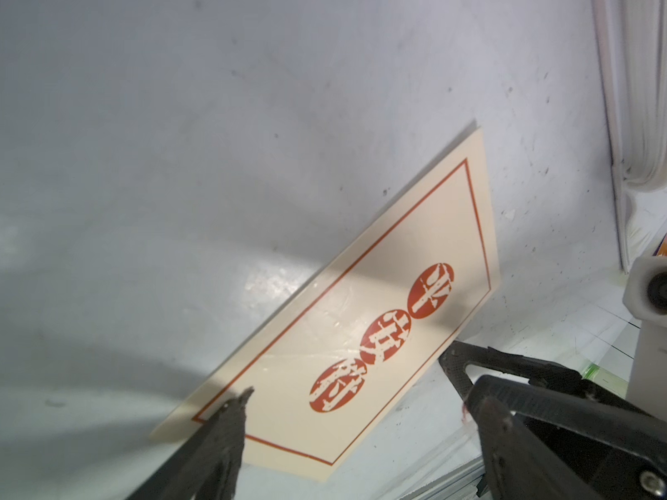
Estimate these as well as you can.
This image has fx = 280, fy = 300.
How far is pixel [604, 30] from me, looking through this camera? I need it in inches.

Depth: 4.2 in.

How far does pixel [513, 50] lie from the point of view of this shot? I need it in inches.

It's 3.6 in away.

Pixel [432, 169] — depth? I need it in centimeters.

Approximately 9.6 cm.

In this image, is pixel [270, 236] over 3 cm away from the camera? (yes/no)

yes

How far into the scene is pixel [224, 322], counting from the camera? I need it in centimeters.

Approximately 8.1 cm.

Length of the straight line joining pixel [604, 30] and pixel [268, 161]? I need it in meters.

approx 0.145 m

